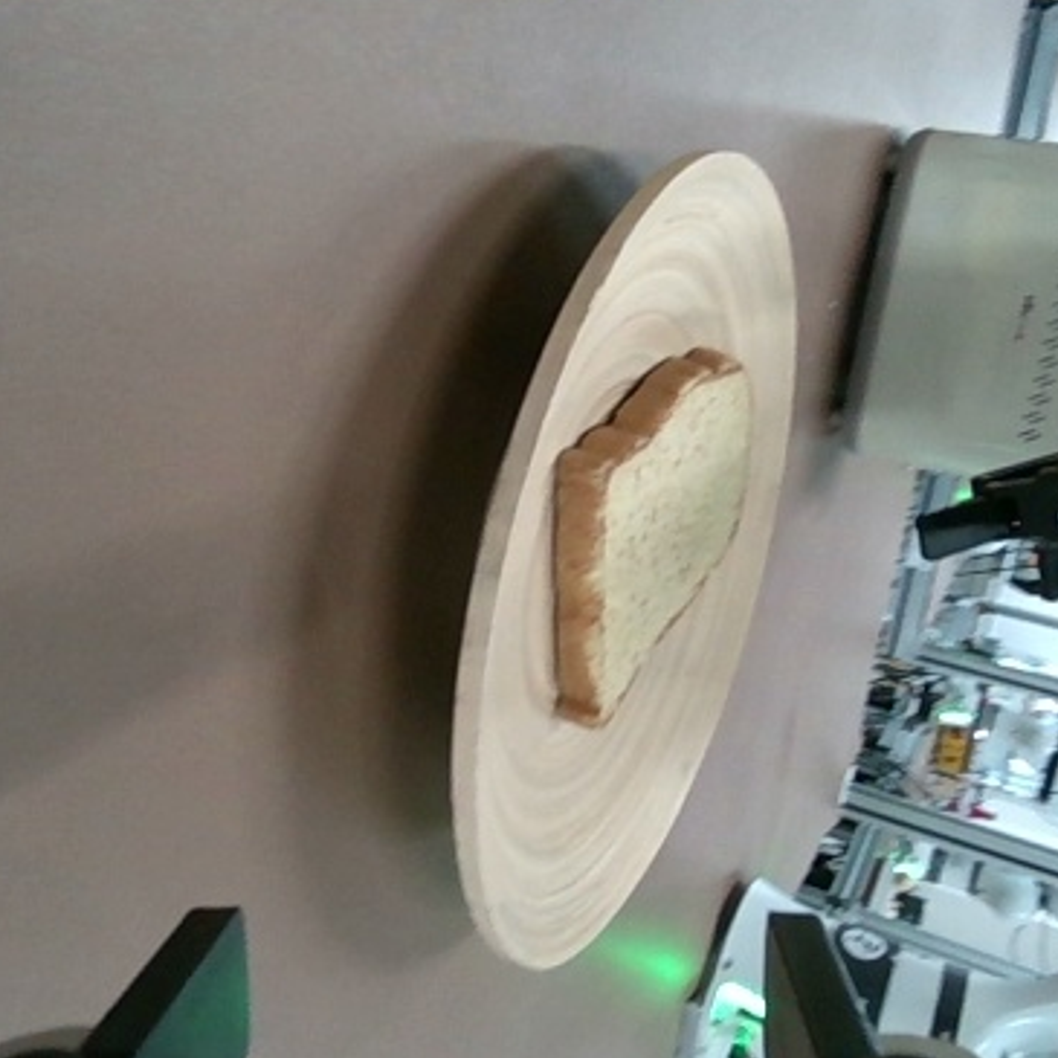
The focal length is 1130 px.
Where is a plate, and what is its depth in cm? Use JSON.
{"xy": [595, 821], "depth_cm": 46.7}
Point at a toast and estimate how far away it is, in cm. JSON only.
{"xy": [653, 531], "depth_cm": 42.8}
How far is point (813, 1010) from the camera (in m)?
0.127
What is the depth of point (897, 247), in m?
0.824
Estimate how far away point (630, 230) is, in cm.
30.9
